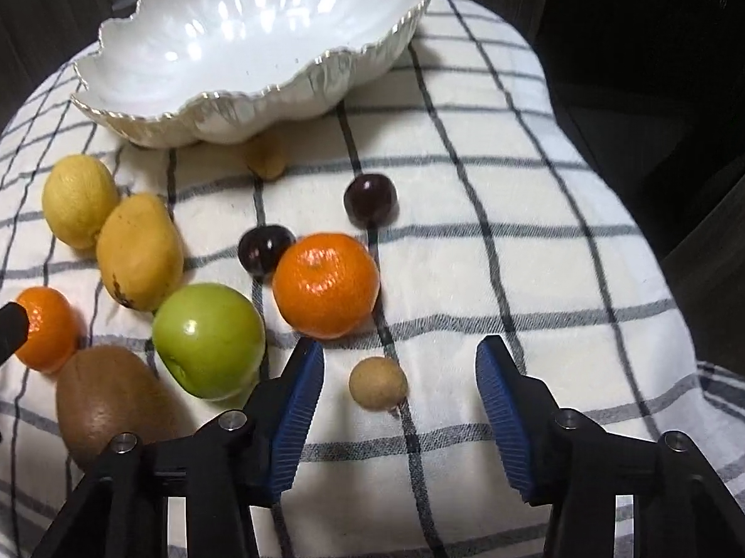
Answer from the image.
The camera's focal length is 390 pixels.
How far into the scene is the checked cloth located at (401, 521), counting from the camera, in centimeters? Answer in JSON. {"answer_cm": 13}
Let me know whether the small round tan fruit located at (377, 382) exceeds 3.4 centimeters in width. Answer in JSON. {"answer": false}
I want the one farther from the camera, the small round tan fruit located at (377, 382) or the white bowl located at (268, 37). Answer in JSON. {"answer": "white bowl"}
